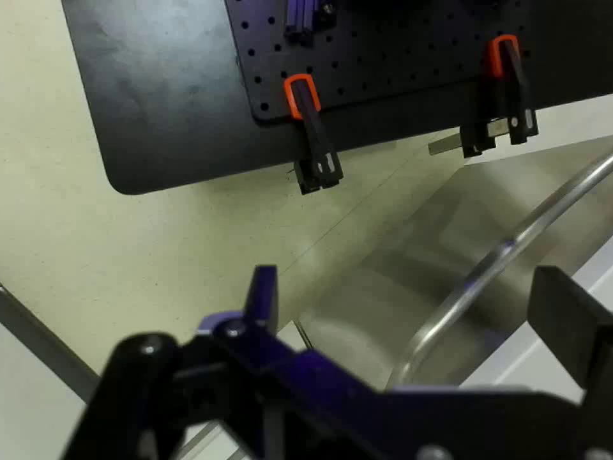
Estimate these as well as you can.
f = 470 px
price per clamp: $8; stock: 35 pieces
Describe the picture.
A downward view shows a dark table with a perforated board clamped to its edge, above a pale floor, with a curved metal rail on the right and blurry dark gripper parts in the foreground.
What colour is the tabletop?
The tabletop is black.
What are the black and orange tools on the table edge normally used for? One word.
Clamping
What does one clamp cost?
$8 per clamp
Estimate depth: the black perforated plate located at column 375, row 71. Answer in cm. Just the number.
43.3
